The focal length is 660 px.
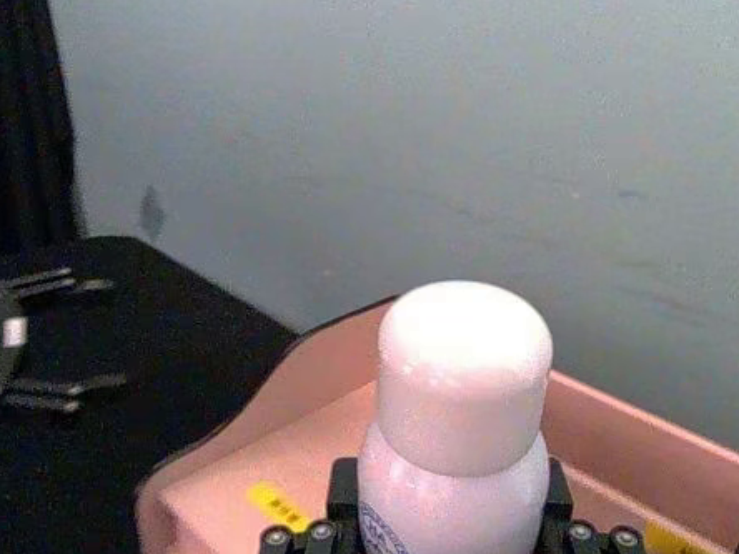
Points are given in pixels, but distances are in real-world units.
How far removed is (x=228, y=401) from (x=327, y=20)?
32.3cm

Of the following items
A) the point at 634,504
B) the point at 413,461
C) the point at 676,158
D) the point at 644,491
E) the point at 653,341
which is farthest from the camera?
the point at 653,341

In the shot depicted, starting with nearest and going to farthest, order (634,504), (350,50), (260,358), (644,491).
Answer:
(634,504) → (644,491) → (350,50) → (260,358)

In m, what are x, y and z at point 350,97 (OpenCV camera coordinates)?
(-0.015, -0.146, 0.533)

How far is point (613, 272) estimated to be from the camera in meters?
0.404

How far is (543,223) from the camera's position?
43.2 cm

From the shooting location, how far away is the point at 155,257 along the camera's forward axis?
83.7 centimetres

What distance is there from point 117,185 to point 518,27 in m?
0.658

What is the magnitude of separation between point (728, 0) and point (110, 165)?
78.4 centimetres

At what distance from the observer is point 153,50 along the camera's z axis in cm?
73.7

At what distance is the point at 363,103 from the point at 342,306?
0.191 meters

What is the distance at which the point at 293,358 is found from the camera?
0.381m

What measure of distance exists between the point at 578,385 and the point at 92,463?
13.70 inches

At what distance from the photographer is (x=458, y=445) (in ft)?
0.385

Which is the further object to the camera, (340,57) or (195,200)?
(195,200)

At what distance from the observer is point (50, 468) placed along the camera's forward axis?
476 millimetres

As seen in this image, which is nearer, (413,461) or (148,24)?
(413,461)

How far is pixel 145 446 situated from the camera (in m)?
0.502

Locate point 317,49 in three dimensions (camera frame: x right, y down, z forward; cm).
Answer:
(-4.3, -18.9, 54.7)

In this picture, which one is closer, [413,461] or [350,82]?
[413,461]

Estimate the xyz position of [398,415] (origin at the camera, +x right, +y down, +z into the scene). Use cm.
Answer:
(0.6, 2.6, 12.1)

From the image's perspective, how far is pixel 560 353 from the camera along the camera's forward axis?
1.478 feet

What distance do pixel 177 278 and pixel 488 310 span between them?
700mm
